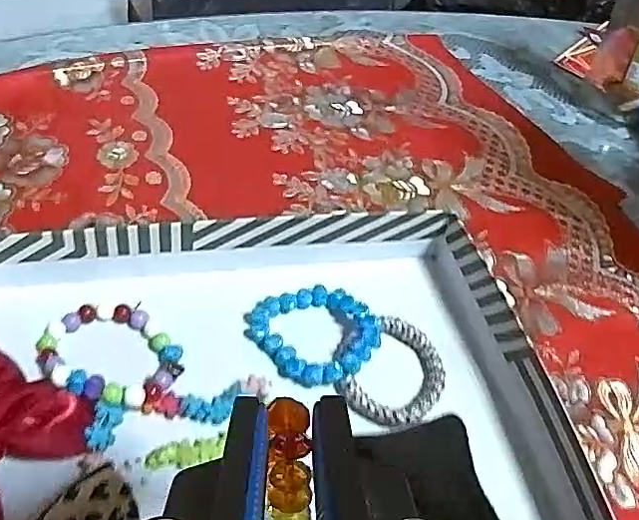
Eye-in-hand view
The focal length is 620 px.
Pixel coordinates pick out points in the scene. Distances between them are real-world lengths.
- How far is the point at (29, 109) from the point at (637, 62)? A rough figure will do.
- 0.54 m.
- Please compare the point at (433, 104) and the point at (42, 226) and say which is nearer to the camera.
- The point at (42, 226).
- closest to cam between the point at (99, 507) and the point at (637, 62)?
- The point at (99, 507).
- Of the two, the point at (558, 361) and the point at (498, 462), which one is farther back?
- The point at (558, 361).
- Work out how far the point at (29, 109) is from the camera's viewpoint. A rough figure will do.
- 0.43 m.
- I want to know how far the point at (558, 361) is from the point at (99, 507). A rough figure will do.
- 0.25 m.
